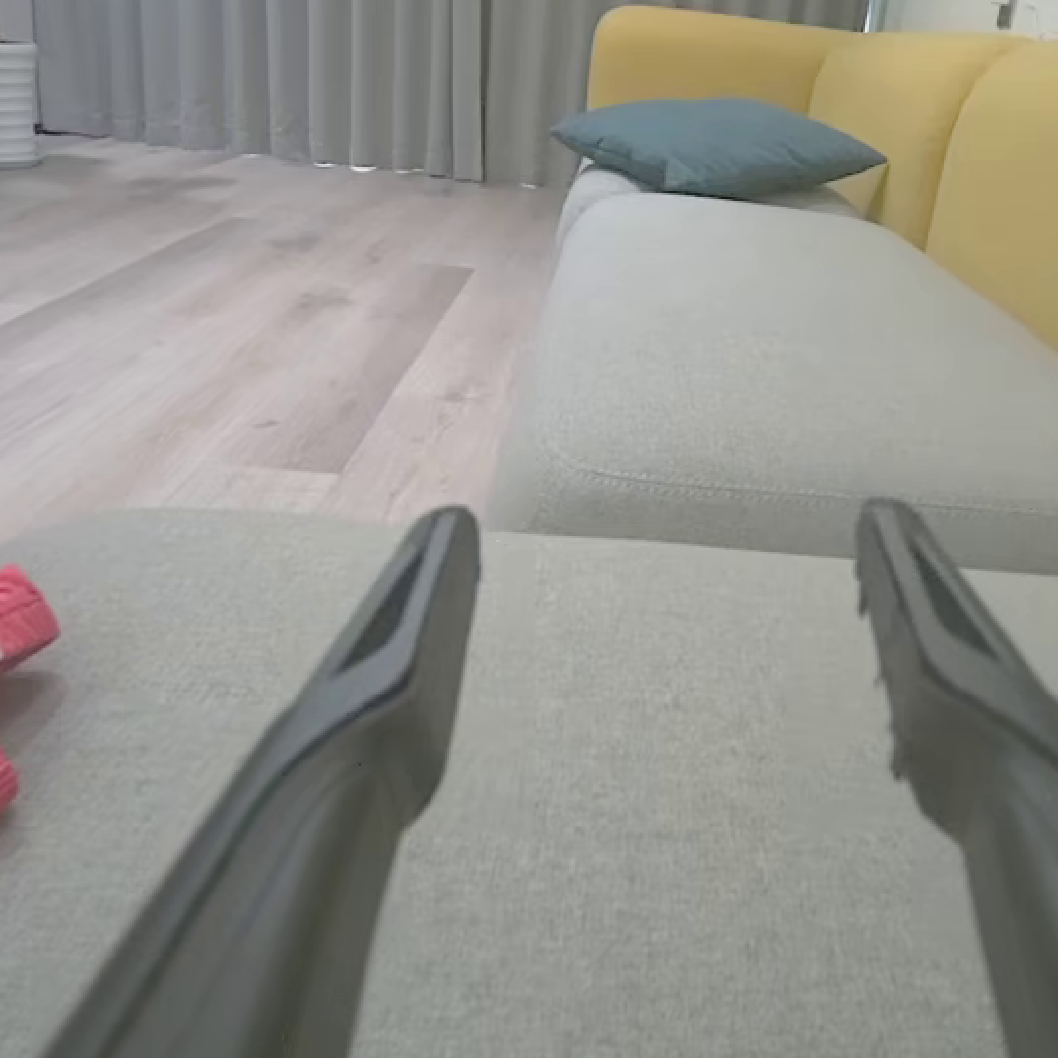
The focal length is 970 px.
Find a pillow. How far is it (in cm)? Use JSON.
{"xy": [690, 144], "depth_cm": 168.6}
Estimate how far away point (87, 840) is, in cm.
27.7
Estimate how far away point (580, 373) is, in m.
0.778
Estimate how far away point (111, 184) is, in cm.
286.9
